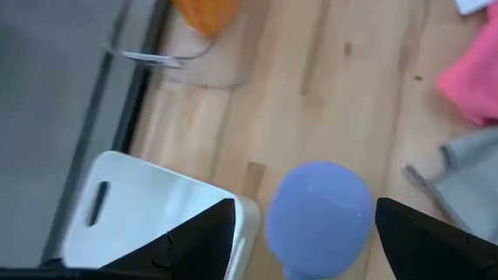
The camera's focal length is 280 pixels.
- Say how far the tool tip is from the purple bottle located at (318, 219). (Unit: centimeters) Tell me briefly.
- Something like 2.9 centimetres.
